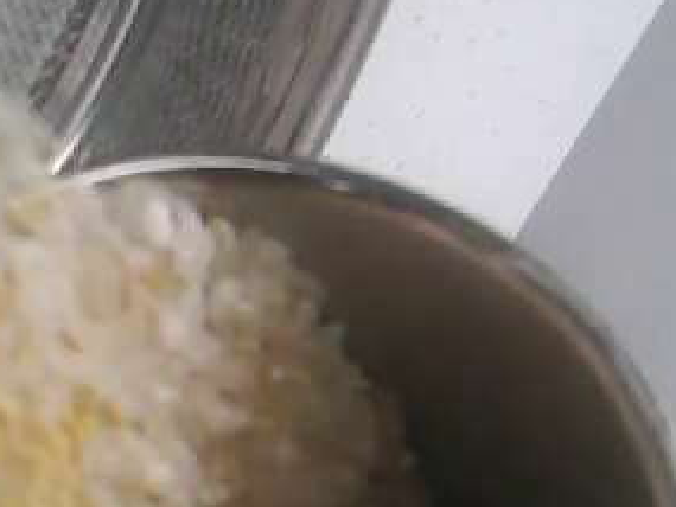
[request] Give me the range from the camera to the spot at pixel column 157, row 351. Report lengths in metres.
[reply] 0.109 m
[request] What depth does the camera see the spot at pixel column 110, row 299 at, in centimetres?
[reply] 10.8 cm
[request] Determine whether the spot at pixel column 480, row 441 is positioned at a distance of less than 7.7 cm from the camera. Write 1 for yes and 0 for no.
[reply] 0
